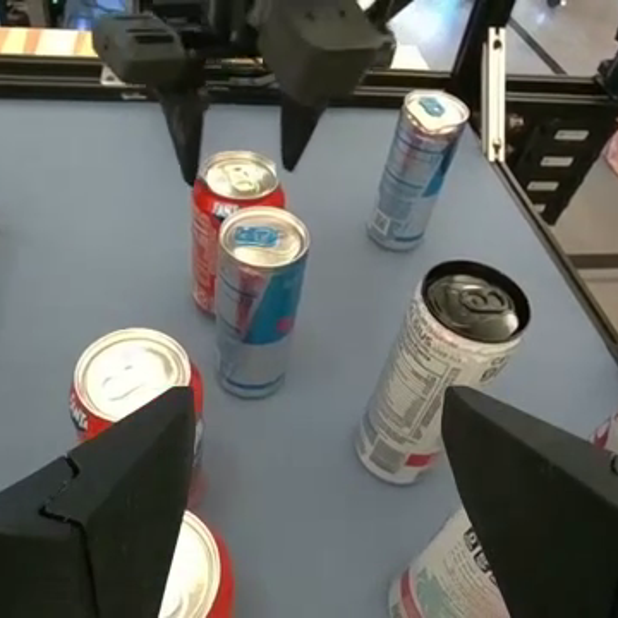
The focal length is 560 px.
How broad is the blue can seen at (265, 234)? 5.1 cm
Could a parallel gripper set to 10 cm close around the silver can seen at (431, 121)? Yes
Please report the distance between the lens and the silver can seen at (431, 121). 43.9 cm
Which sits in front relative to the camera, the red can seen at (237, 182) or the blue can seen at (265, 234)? The blue can
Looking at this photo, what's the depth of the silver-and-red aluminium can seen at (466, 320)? 26.3 cm
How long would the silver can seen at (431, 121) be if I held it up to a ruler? 14.3 cm
